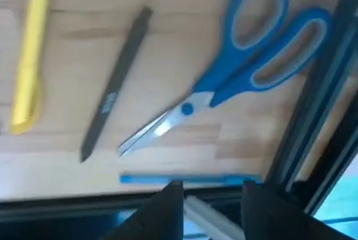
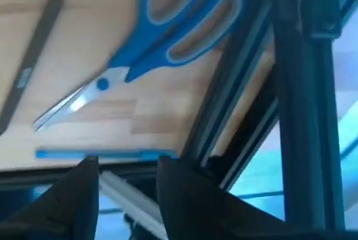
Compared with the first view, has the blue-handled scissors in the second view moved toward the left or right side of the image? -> left
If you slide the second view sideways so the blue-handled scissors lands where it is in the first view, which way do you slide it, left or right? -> right
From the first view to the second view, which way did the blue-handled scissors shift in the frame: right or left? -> left
